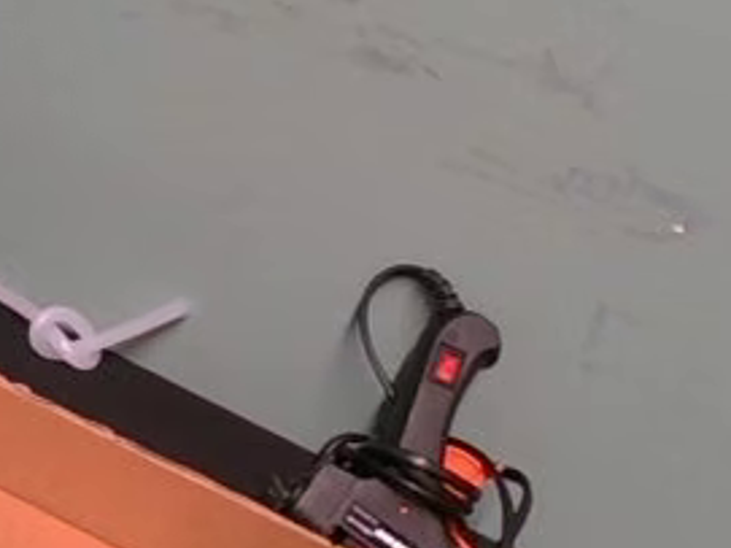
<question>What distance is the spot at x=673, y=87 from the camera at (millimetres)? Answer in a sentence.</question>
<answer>The spot at x=673, y=87 is at a depth of 366 millimetres.</answer>
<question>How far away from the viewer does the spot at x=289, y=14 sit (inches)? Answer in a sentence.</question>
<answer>From the viewpoint of this photo, the spot at x=289, y=14 is 15.3 inches away.</answer>
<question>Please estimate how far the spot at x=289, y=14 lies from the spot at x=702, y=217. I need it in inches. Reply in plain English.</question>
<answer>Straight-line distance, the spot at x=289, y=14 to the spot at x=702, y=217: 6.4 inches.</answer>
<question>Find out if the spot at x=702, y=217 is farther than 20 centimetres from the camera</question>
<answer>yes</answer>
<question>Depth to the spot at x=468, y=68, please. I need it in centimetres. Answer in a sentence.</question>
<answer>The estimated depth of the spot at x=468, y=68 from the camera is 38.0 centimetres.</answer>
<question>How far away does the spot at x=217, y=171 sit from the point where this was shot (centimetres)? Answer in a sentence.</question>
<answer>From the lens, the spot at x=217, y=171 is about 41.6 centimetres away.</answer>
